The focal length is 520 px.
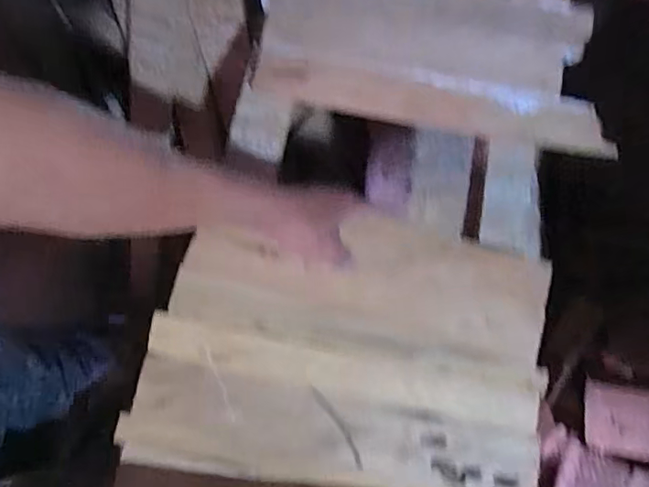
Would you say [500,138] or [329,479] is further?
[500,138]

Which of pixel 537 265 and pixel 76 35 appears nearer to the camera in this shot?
pixel 537 265

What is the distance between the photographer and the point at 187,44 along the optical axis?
31.89 inches

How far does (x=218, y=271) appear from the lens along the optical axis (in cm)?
53.8

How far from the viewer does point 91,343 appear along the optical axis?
0.669 meters

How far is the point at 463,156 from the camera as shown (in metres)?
1.012

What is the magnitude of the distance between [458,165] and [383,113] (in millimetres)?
448

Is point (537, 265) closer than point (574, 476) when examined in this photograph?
Yes

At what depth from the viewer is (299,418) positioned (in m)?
0.521

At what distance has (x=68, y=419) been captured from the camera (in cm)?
55.9

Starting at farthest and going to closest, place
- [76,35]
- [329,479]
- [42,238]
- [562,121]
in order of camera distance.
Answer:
[76,35]
[42,238]
[562,121]
[329,479]

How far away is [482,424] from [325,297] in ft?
0.672

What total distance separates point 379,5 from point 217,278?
373mm

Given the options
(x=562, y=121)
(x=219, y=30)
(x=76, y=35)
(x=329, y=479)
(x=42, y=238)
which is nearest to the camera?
(x=329, y=479)

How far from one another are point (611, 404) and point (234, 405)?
2.931 ft

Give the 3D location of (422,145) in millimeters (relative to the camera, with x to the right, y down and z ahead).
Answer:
(195, -195, 1023)

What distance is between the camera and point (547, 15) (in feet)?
2.009

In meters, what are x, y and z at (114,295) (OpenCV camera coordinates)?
(-0.310, 0.076, 0.762)

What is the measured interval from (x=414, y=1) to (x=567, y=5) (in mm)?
180

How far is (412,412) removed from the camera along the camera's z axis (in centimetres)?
52.5

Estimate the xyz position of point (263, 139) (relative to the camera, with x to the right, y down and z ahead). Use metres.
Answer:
(-0.073, -0.124, 0.616)

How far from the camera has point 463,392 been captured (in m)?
0.531

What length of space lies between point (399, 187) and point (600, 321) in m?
0.516
